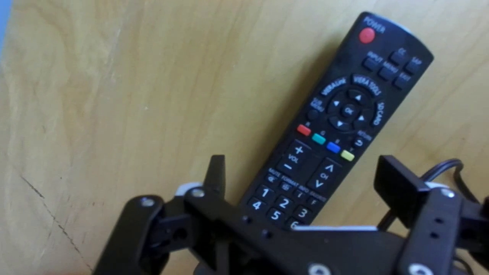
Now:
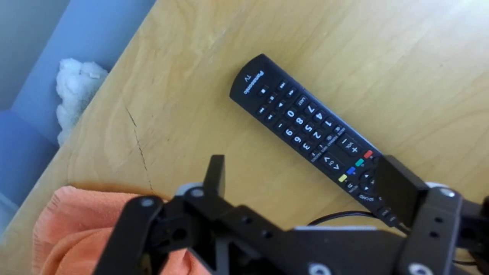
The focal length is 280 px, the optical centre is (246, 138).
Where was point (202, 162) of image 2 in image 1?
hidden
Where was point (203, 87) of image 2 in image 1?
[116, 119]
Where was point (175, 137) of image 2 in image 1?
[102, 197]
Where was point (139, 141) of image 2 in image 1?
[55, 216]
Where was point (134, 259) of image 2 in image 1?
on the gripper
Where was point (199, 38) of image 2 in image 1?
[88, 52]
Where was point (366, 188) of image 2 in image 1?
hidden
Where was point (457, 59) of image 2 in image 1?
out of view
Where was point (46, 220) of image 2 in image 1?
out of view
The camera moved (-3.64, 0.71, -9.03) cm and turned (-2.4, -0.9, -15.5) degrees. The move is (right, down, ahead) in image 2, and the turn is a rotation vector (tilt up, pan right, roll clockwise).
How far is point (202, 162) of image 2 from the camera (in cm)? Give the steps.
Match in image 1: hidden, so can't triangulate
Depth ≈ 31.5 cm
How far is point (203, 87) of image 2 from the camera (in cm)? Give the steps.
Match in image 1: (116, 119)
Lens distortion: small
Corrected for the turn = (116, 119) rotated by (2.4, 0.9, 15.5) degrees = (132, 74)
Disparity in x = 132 - 203 = -71 px
Pixels from centre = 132 - 246 = -114 px
Depth = (focal length · move right - pixels from centre · move ahead) / disparity = (280 · (-3.64) - (-114) · (-9.03)) / (-71) = (-1019.2 - 1029.42) / (-71) = -2048.62 / (-71) = 28.9 cm
